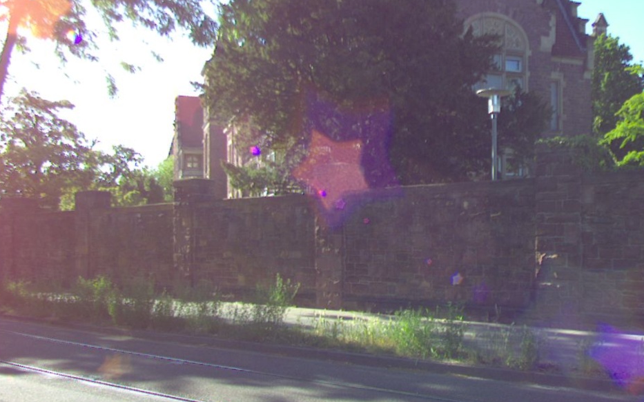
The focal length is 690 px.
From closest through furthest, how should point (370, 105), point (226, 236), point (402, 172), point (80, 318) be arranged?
point (80, 318) < point (226, 236) < point (402, 172) < point (370, 105)

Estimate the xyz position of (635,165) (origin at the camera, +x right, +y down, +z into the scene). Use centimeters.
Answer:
(465, -51, 984)

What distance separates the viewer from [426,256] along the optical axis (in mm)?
11877

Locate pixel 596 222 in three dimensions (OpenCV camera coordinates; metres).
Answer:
(4.03, 0.30, 9.78)

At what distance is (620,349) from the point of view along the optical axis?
26.7ft

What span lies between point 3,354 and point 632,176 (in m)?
9.35

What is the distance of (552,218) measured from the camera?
1013 cm

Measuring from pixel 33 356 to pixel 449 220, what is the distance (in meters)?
6.66

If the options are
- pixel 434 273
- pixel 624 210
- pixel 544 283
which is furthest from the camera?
pixel 434 273

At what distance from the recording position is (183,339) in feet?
34.9

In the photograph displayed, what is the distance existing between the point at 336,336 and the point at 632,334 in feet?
13.6

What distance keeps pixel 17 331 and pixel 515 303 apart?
8.93 meters

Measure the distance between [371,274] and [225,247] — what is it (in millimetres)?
4312

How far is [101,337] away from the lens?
11.8m

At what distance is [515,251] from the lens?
10.7m

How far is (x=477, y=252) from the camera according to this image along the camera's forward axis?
1123cm

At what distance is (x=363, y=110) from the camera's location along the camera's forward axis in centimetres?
1772

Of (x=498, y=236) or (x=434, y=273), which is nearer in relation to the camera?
(x=498, y=236)

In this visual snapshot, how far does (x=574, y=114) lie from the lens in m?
36.8

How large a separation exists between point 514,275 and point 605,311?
1.56 m

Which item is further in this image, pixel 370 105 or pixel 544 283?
pixel 370 105

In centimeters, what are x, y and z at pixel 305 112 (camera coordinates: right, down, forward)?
(-39, -230, 1871)
